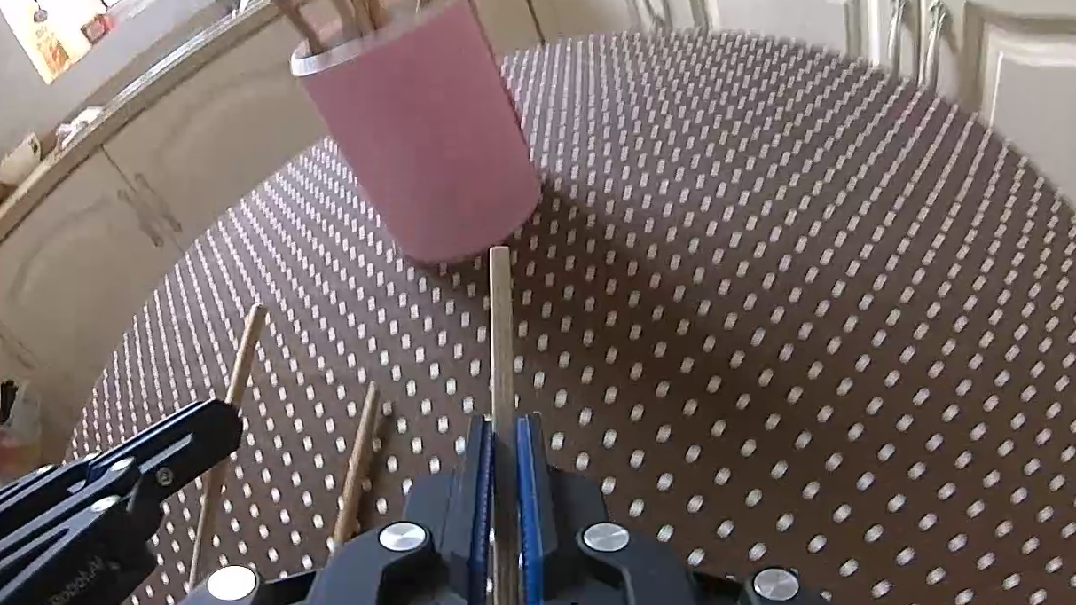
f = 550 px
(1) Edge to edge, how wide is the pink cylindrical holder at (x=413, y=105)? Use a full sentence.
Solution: A gripper closing on the pink cylindrical holder at (x=413, y=105) needs an opening of about 7.7 cm.
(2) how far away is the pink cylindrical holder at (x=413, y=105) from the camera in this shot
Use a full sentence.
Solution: From where the picture was taken, the pink cylindrical holder at (x=413, y=105) is about 20.5 cm away.
